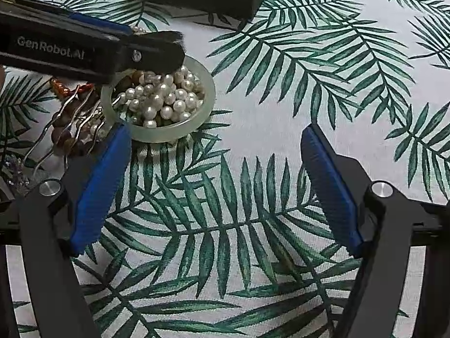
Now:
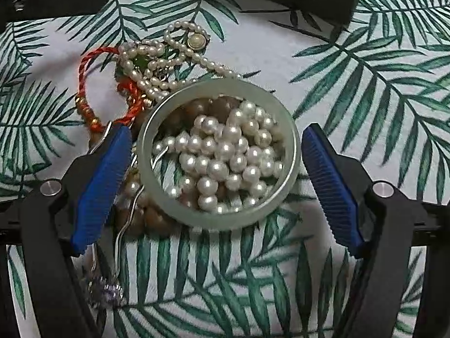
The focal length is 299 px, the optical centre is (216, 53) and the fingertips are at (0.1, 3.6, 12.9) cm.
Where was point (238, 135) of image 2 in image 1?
[170, 83]
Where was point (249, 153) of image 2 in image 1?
[177, 93]
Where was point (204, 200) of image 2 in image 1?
[147, 122]
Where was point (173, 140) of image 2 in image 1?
[124, 93]
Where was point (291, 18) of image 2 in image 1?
[208, 19]
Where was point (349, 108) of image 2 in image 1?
[250, 69]
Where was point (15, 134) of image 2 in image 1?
out of view
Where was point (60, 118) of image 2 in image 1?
[37, 97]
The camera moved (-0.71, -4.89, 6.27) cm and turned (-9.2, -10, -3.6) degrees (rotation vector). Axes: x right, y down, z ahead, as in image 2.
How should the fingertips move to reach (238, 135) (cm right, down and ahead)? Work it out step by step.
Same point in image 1: (170, 83)
Lens distortion: small
Corrected for the turn = (170, 83) rotated by (9.2, 10, 3.6) degrees = (222, 33)
Shift in y = 33 - 135 = -102 px
Pixels from centre = 33 - 53 = -20 px
Depth = (focal length * move down - pixels from centre * move ahead) / shift = (299 * (-4.89) - (-20) * 6.27) / (-102) = (-1462.11 - (-125.4)) / (-102) = -1336.71 / (-102) = 13.1 cm
Right of the camera = (x - centre x) * depth / focal length = (238 - 216) * 13.1 / 299 = 1.0 cm
Down from the camera = (y - centre y) * depth / focal length = (135 - 53) * 13.1 / 299 = 3.6 cm
Offset = (right, down, depth) - fingertips = (1.0, 3.6, 13.1) - (0.1, 3.6, 12.9) = (0.9, 0.0, 0.2) cm
Between the fingers? yes
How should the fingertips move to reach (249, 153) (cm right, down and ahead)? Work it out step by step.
Same point in image 1: (177, 93)
Lens distortion: small
Corrected for the turn = (177, 93) rotated by (9.2, 10, 3.6) degrees = (229, 44)
Shift in y = 44 - 153 = -109 px
Pixels from centre = 44 - 53 = -9 px
Depth = (focal length * move down - pixels from centre * move ahead) / shift = (299 * (-4.89) - (-9) * 6.27) / (-109) = (-1462.11 - (-56.43)) / (-109) = -1405.68 / (-109) = 12.9 cm
Right of the camera: about 1.5 cm
Down from the camera: about 4.5 cm
Offset = (right, down, depth) - fingertips = (1.5, 4.5, 12.9) - (0.1, 3.6, 12.9) = (1.4, 0.9, 0.0) cm
Between the fingers? yes
